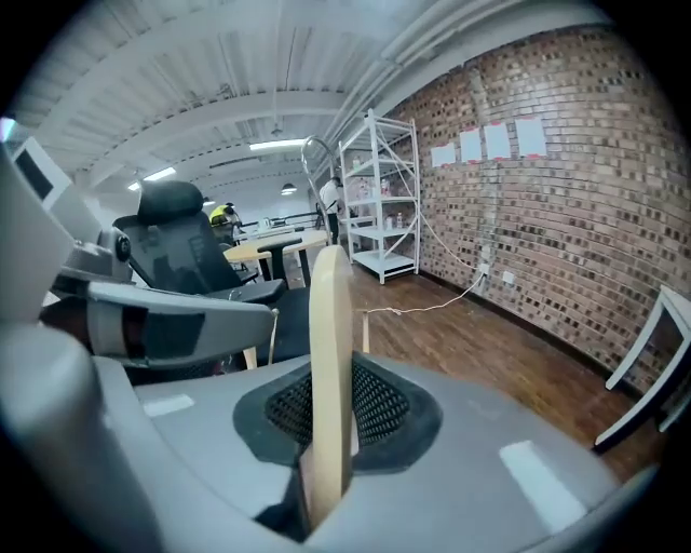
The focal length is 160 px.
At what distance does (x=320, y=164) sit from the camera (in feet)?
15.228

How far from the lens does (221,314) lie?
7.2 cm

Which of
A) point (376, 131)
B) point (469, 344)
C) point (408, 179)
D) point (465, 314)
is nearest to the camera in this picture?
point (469, 344)

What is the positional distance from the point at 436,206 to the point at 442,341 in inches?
55.44

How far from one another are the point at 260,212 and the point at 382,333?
5398mm

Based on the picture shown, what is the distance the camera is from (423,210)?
1.795 m

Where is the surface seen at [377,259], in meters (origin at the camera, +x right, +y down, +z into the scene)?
(0.490, -0.199, 2.299)

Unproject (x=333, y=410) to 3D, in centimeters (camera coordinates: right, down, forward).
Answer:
(-0.5, 6.5, 6.4)

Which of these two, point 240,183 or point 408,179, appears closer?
point 408,179

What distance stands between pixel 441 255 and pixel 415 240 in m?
0.436

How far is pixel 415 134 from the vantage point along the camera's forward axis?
4.849 ft

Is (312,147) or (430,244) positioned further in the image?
(312,147)

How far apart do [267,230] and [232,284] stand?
2524 millimetres

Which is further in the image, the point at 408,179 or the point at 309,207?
the point at 309,207

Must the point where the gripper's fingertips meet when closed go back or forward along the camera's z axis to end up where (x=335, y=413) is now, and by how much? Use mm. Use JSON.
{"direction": "back", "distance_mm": 43}

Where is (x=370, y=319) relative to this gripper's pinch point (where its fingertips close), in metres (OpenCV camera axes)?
(0.254, 0.352, 1.305)

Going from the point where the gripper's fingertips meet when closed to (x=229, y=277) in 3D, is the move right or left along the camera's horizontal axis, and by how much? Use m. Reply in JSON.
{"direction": "left", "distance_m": 0.545}

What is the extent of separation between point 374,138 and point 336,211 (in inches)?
62.64

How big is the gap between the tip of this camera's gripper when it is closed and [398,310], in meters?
1.495

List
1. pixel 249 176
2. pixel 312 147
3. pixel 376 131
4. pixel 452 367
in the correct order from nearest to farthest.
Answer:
pixel 452 367, pixel 376 131, pixel 312 147, pixel 249 176

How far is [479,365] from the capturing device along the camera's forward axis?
0.788 meters

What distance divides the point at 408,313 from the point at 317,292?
1.500 m

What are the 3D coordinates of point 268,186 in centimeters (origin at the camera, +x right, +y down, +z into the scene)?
(-245.3, -286.9, 472.3)

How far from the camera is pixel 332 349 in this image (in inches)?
2.74

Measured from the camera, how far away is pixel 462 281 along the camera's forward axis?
1505 millimetres

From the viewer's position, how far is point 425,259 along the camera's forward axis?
77.21 inches

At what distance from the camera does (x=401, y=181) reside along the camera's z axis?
6.633ft
